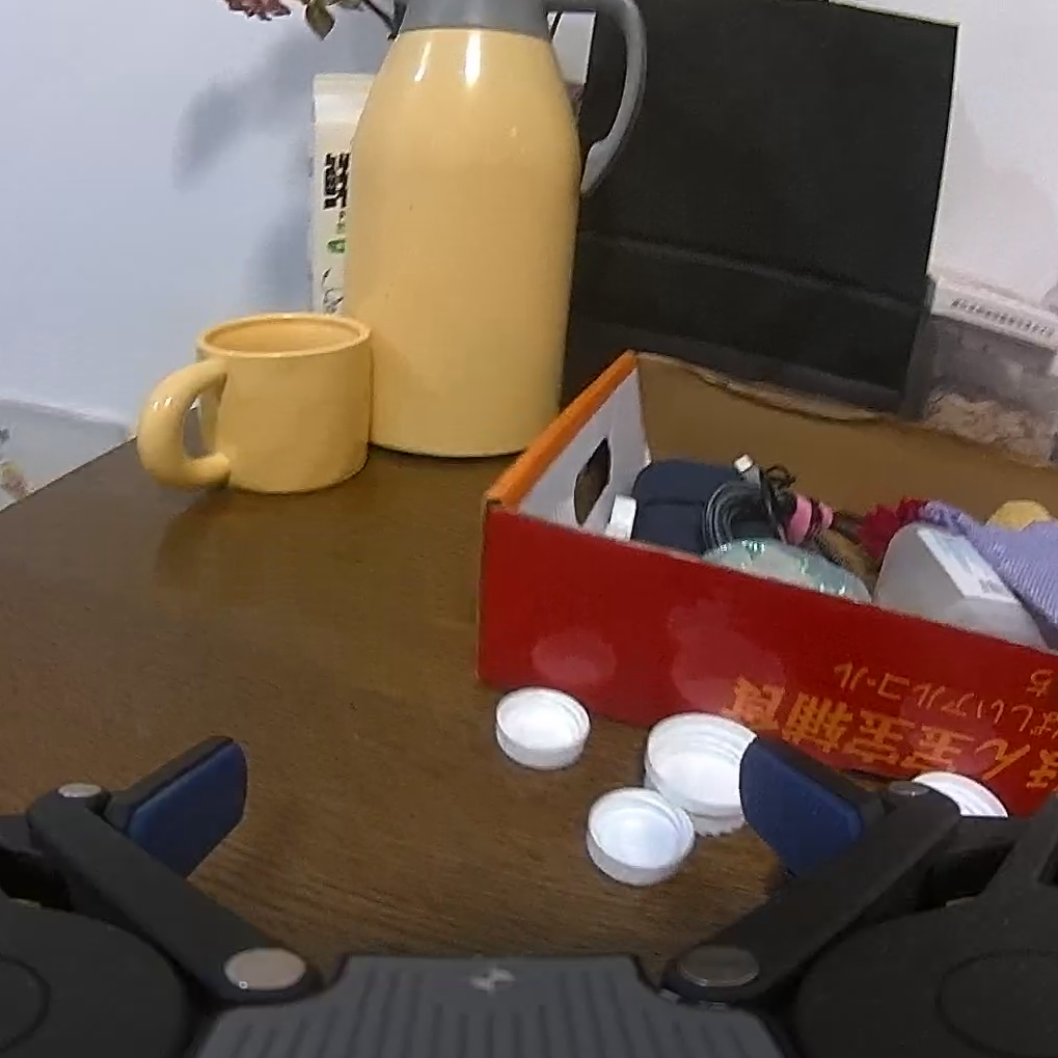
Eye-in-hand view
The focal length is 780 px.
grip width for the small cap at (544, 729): 3 cm
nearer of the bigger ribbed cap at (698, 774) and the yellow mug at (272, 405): The bigger ribbed cap
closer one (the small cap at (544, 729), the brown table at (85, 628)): The small cap
